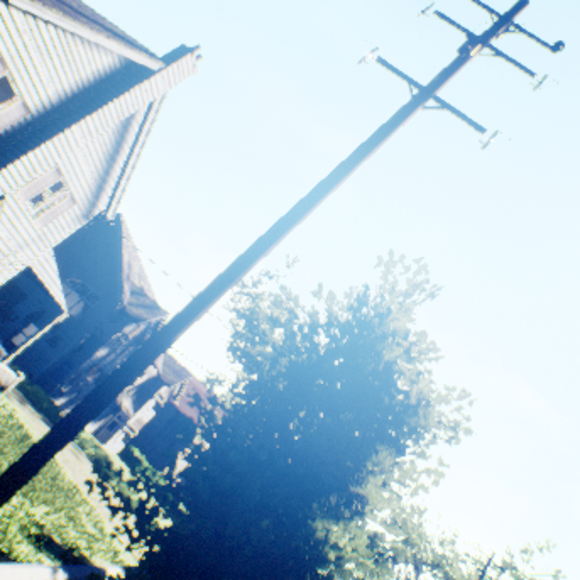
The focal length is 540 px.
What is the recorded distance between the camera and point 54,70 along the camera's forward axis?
1701 centimetres

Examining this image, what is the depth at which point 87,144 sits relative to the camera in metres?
20.2

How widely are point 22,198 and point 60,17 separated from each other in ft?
22.2

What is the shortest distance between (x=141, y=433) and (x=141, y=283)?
23680mm

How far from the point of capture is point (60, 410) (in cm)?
3519

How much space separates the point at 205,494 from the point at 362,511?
2.13m

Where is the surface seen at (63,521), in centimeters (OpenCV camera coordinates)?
(-723, 742, 1987)

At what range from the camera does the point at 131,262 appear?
41475 millimetres

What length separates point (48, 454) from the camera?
5.33m

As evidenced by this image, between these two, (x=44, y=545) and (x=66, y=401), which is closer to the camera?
(x=44, y=545)

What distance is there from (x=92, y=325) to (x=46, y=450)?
33437 mm

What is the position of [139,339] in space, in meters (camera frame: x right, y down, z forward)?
(-10.35, 3.21, 40.68)

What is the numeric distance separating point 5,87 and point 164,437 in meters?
48.3

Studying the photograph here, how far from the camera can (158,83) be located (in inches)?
781

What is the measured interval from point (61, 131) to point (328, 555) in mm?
16159

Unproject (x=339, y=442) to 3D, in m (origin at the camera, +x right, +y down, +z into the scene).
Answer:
(0.70, 1.99, 7.45)

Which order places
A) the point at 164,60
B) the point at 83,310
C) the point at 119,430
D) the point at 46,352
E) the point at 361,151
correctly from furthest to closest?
the point at 83,310 → the point at 119,430 → the point at 46,352 → the point at 164,60 → the point at 361,151

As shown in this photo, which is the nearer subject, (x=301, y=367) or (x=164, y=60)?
(x=301, y=367)

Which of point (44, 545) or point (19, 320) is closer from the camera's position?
point (44, 545)

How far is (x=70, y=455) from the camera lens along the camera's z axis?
96.0ft

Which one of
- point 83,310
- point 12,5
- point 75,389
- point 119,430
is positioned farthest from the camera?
point 83,310

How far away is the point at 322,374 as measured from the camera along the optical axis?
8567 millimetres

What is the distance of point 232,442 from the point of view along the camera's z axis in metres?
7.95
